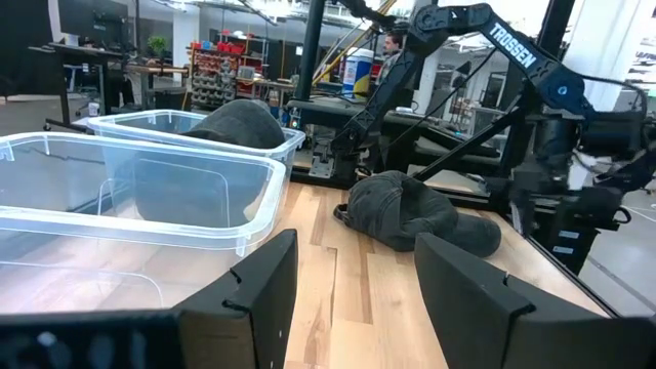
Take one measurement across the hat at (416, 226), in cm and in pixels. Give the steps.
True span ~ 11.1 cm
Endpoints: (405, 250), (435, 191)
Apparent span = sqrt((435 - 405)**2 + (250 - 191)**2) = 66 px
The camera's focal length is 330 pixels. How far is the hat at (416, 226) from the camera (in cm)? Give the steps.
Distance from the camera = focal length * true span / apparent span = 330 * 11.1 / 66 = 55.5 cm
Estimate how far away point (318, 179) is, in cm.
76.9
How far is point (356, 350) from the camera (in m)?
0.34
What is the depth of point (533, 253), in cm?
58.6
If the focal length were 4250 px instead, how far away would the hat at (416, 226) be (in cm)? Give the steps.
Distance from the camera = focal length * true span / apparent span = 4250 * 11.1 / 66 = 714.8 cm
